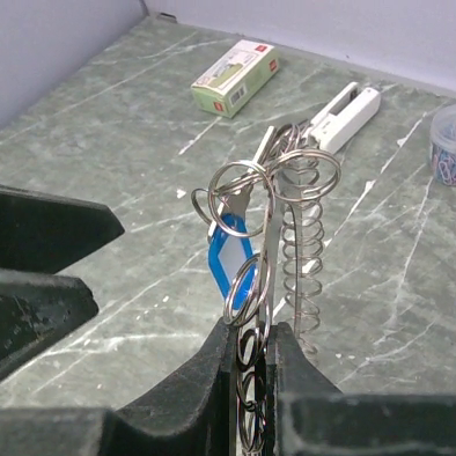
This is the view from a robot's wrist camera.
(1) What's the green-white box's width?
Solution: To grasp the green-white box, the gripper must open about 6.1 cm.
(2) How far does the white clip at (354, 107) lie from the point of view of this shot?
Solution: In camera coordinates, the white clip at (354, 107) has a depth of 50.3 cm.
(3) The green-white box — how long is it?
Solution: Taking its longest dimension, the green-white box measures about 11.7 cm.
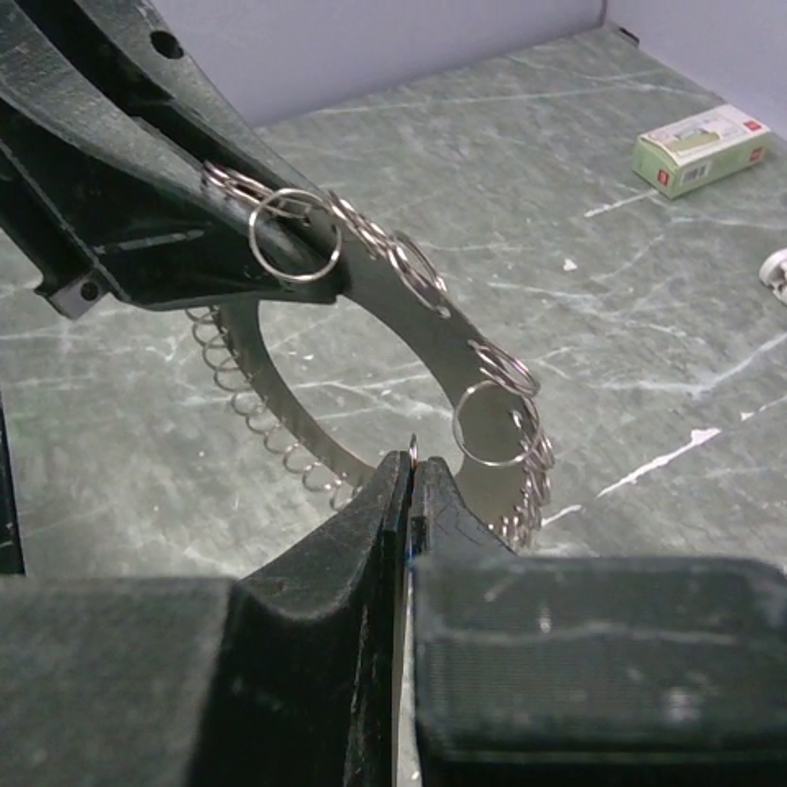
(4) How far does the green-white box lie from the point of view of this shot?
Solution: In camera coordinates, the green-white box has a depth of 55.6 cm.
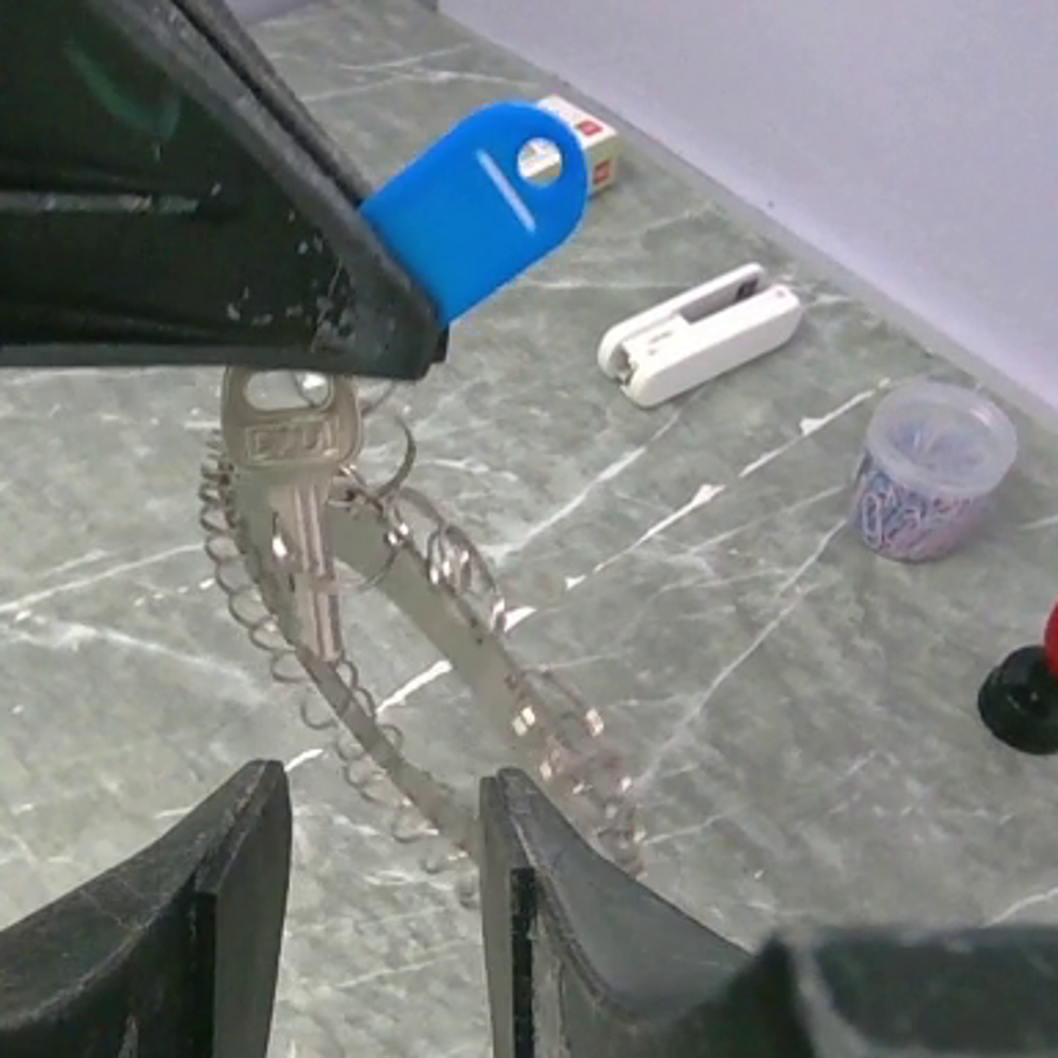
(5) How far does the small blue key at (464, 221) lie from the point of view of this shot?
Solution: In camera coordinates, the small blue key at (464, 221) has a depth of 16.0 cm.
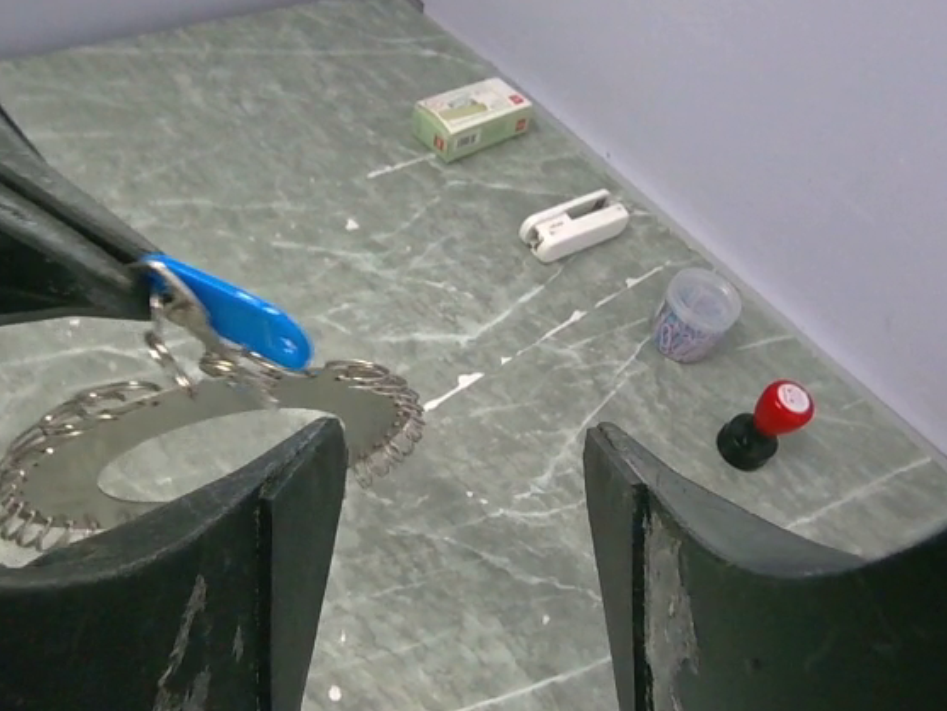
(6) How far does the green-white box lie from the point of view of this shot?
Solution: In camera coordinates, the green-white box has a depth of 63.0 cm.
